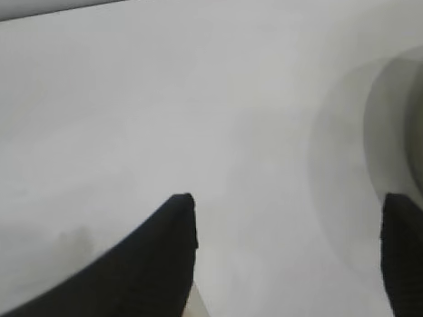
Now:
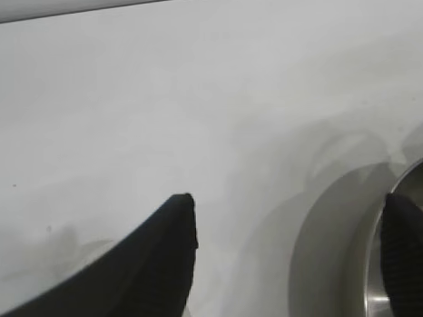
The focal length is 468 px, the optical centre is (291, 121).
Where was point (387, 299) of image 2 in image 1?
on the gripper
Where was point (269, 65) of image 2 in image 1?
[274, 57]
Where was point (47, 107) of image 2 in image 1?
[48, 107]
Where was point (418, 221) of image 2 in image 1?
on the gripper
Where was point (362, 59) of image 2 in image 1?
[369, 48]
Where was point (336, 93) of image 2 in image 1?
[343, 83]
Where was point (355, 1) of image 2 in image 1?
out of view
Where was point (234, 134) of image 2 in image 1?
[241, 129]
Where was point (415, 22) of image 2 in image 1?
[421, 8]
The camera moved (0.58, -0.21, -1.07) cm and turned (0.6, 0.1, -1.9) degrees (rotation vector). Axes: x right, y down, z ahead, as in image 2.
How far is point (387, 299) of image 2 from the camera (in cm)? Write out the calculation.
Match in image 1: it moves with the camera, so can't triangulate
Depth by eye ≈ 11.0 cm
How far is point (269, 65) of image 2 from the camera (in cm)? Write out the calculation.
Match in image 1: (274, 57)
Lens distortion: small
Corrected for the turn = (274, 57) rotated by (-0.6, -0.1, 1.9) degrees = (275, 61)
Parallax in x = 275 − 269 = 6 px, too small to triangulate
Depth by eye ≈ 41.8 cm
